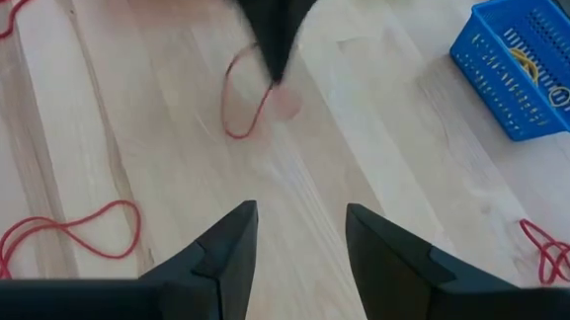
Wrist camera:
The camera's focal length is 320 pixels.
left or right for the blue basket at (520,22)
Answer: right
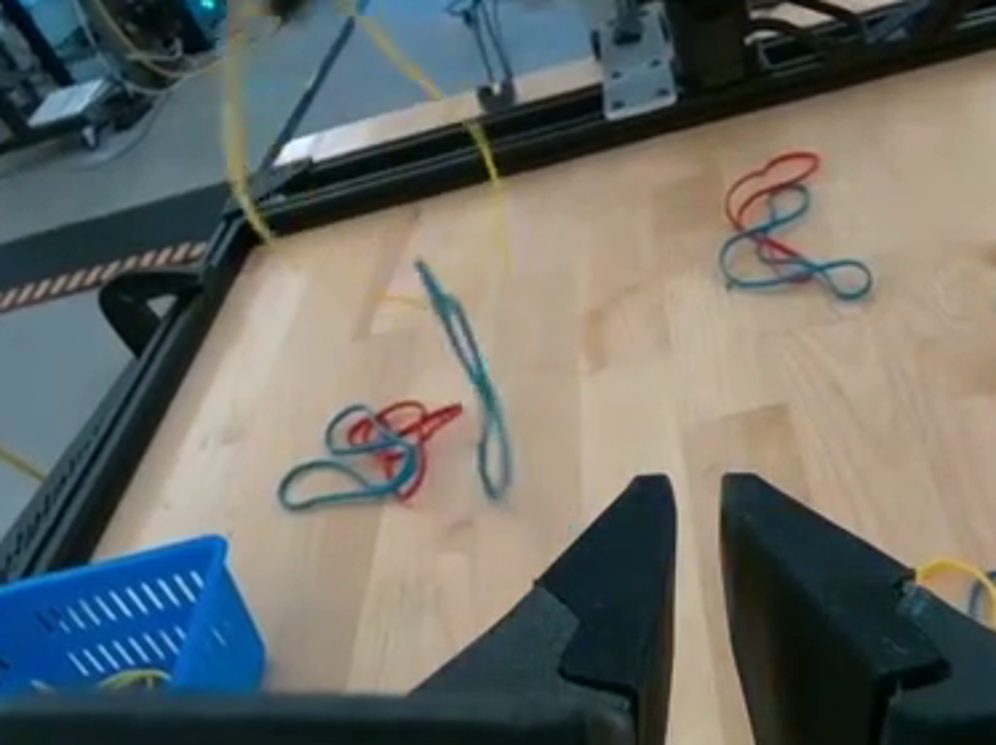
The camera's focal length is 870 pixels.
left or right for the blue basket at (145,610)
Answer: left
